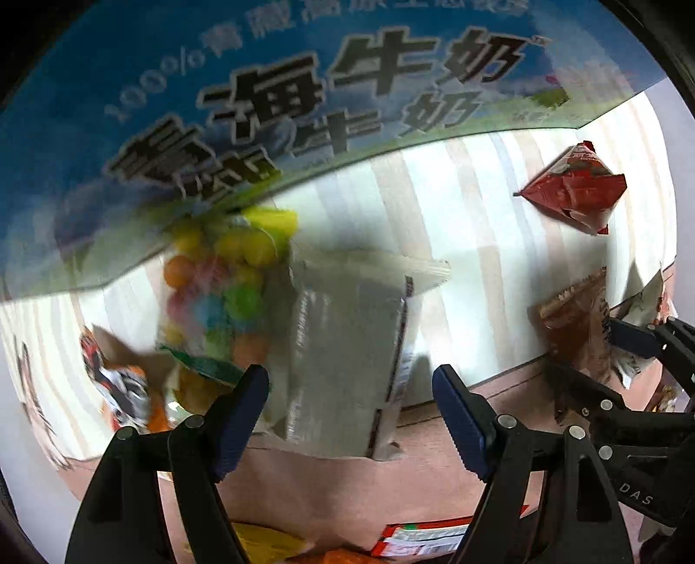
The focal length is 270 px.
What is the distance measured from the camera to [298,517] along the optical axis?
142 mm

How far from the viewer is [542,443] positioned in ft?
0.181

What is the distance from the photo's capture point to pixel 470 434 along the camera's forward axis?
68mm
